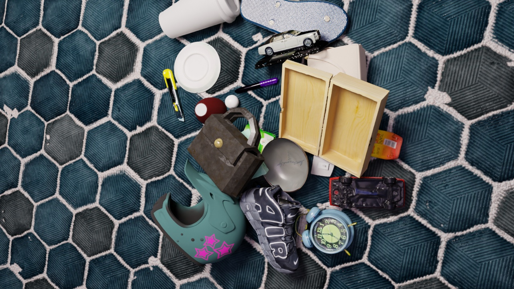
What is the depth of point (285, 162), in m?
0.976
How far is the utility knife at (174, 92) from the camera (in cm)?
114.0
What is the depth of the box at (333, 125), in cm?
90.4
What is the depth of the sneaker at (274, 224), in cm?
97.0
